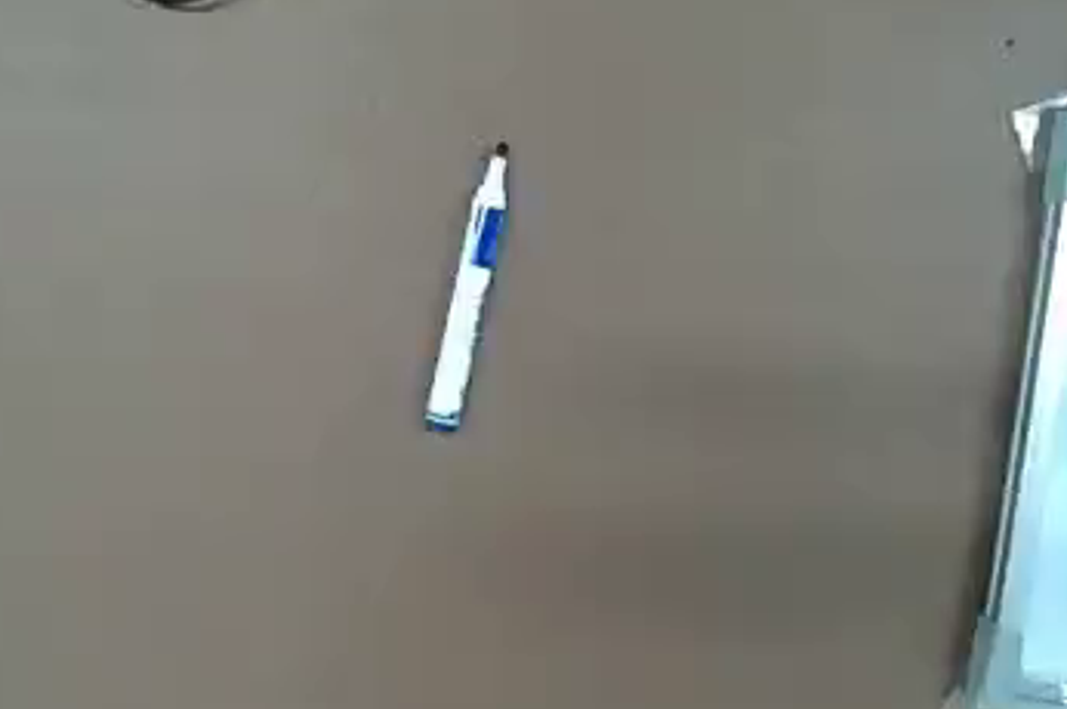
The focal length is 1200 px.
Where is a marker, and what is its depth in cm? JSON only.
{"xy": [491, 201], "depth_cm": 54.9}
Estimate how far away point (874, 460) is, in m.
0.577
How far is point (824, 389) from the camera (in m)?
0.572
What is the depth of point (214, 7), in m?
0.546
